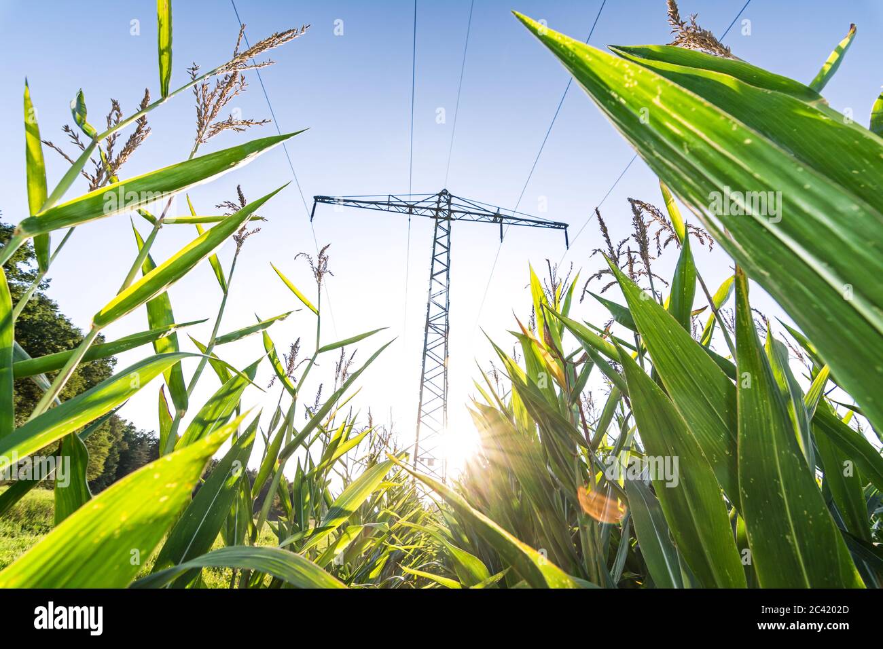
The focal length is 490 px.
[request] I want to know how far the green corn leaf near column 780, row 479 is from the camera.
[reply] 52.6 cm
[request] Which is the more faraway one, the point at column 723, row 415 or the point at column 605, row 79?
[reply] The point at column 723, row 415
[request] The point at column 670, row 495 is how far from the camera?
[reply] 66.0 cm
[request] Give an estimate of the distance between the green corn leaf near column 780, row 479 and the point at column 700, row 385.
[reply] 14.5 cm
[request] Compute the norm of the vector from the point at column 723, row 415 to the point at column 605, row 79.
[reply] 45.6 cm
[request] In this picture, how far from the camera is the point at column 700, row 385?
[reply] 63.8 cm
